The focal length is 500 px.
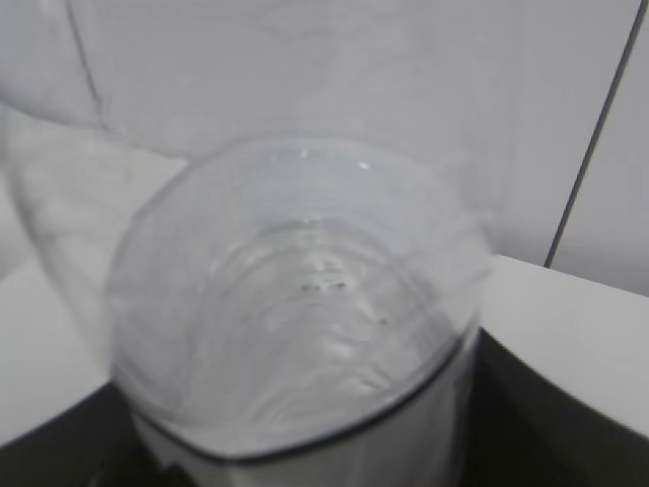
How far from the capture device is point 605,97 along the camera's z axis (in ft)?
0.913

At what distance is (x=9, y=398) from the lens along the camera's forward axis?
10.90 inches

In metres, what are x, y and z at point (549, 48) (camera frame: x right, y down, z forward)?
(0.126, -0.100, 0.284)

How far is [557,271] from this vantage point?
361mm

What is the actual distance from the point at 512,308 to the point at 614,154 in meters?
0.111

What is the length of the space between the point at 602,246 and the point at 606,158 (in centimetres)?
7.0

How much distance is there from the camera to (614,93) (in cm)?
27.4

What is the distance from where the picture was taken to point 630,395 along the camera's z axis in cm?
27.2

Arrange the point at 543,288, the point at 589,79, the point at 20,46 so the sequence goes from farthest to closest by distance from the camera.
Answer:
the point at 20,46
the point at 543,288
the point at 589,79

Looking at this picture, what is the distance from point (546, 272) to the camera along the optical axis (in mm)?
346

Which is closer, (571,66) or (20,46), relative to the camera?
(571,66)

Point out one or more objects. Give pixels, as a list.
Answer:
- bottle (304, 294)

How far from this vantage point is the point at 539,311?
1.046 ft

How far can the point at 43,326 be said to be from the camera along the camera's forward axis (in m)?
0.317

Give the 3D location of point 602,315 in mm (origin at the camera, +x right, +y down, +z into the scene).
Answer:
(173, 57, 316)

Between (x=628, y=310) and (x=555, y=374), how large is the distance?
0.077 m

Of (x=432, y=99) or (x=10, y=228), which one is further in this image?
(x=10, y=228)

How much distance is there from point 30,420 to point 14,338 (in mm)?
65
